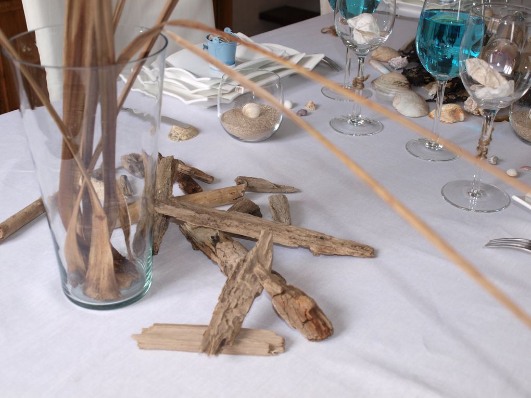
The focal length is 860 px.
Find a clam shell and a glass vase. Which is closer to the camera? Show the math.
Clam shell: pixel (391, 84), depth ~ 128.9 cm
Glass vase: pixel (93, 157), depth ~ 77.1 cm
Comparison: 77.1 < 128.9
Closer: glass vase
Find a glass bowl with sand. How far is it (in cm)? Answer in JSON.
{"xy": [249, 106], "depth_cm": 113.4}
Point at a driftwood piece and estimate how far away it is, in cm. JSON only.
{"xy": [260, 224], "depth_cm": 91.8}
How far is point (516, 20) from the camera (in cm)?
94.1
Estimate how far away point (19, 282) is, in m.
0.86
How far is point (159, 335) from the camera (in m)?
0.80
